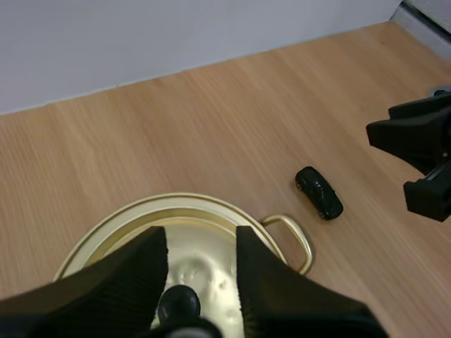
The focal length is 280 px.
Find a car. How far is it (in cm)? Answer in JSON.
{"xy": [318, 192], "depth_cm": 31.7}
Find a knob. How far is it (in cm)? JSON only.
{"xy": [177, 303], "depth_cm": 17.1}
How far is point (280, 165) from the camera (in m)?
0.35
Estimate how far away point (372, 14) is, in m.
0.55
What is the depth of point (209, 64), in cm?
43.0
